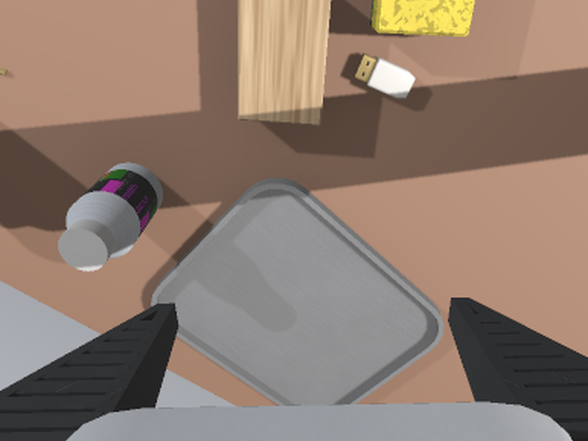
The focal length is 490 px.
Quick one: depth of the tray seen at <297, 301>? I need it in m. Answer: 0.426 m.
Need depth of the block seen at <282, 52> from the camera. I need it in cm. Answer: 31.0 cm.
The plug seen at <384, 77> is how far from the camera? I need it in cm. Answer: 33.2 cm.
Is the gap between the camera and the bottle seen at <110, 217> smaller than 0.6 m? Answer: Yes.
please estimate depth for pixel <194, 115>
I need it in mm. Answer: 362 mm.
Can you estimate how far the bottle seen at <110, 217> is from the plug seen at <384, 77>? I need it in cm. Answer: 20.2 cm.
